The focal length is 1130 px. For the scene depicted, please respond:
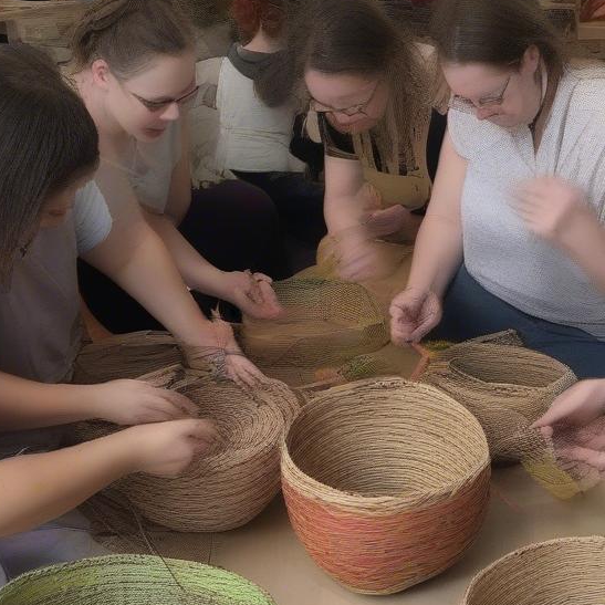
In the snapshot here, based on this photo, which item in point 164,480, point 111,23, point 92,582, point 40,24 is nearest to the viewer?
point 92,582

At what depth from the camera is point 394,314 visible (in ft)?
6.23

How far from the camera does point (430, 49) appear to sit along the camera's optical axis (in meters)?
2.33

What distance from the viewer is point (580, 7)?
544 cm

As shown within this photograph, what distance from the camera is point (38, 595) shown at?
1.13 metres

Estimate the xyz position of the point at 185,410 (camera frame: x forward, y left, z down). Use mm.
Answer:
(1509, 154, 143)

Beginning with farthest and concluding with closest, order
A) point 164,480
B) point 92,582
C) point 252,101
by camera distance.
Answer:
point 252,101, point 164,480, point 92,582

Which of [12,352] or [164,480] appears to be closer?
[164,480]

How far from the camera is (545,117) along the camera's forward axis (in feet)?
6.54

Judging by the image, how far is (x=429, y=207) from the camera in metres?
2.30

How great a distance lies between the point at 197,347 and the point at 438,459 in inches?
17.9

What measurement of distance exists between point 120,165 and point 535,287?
822 mm

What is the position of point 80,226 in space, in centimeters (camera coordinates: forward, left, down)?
(189, 36, -13)

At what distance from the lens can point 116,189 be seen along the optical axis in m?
2.01

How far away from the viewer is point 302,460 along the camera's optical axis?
1.46 meters

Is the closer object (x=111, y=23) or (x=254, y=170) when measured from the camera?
(x=111, y=23)

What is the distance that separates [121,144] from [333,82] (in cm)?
42

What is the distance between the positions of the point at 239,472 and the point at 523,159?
0.92 meters

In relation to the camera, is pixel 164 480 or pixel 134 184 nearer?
pixel 164 480

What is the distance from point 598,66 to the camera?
2024 mm

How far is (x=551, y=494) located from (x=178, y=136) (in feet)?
4.06

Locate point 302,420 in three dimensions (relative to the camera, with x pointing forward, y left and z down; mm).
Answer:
(1460, 0, 152)

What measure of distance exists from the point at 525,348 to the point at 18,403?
0.75 m
